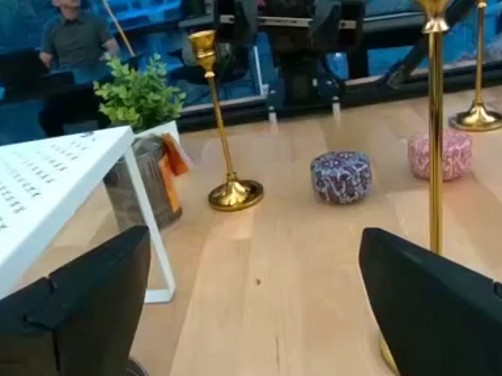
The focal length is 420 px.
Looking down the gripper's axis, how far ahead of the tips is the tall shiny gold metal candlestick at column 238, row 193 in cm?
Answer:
~36.5 cm.
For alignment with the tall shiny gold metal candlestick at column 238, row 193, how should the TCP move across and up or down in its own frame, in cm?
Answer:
Right 1.7 cm / down 14.0 cm.
